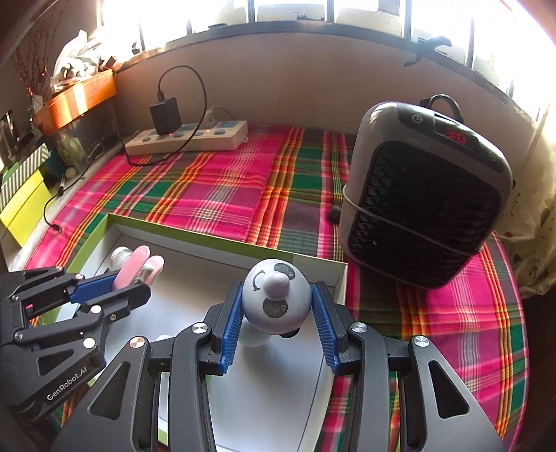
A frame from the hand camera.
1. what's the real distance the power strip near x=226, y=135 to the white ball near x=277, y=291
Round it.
28cm
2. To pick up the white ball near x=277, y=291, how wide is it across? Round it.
4cm
